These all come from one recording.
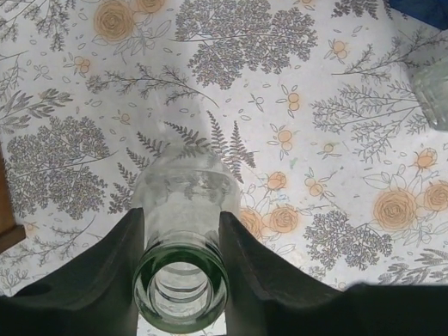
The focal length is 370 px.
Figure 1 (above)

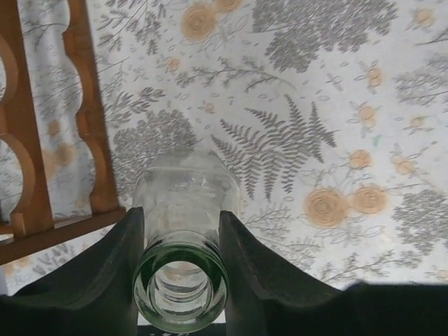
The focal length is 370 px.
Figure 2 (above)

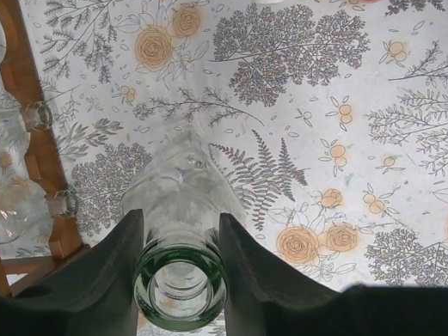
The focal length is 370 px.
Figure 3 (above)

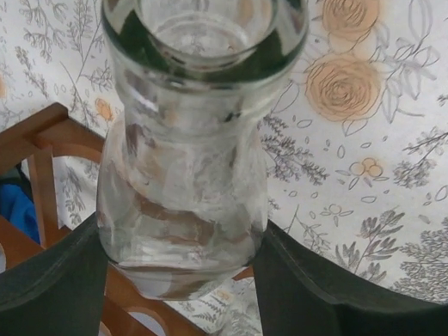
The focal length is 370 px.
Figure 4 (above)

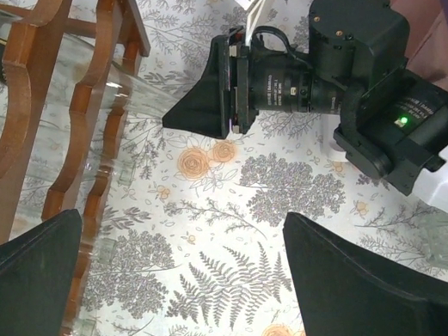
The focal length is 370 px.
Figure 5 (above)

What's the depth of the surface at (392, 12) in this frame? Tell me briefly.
About 278mm from the camera.

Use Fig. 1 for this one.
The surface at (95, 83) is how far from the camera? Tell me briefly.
356mm, roughly.

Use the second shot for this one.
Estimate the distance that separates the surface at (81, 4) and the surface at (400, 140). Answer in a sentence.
I'd say 384mm.

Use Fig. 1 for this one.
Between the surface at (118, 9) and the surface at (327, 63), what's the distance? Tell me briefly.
Roughly 204mm.

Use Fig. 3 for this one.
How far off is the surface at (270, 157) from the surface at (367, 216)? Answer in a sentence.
I'd say 102mm.

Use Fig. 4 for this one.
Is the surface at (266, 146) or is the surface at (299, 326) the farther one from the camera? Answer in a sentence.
It would be the surface at (266, 146).

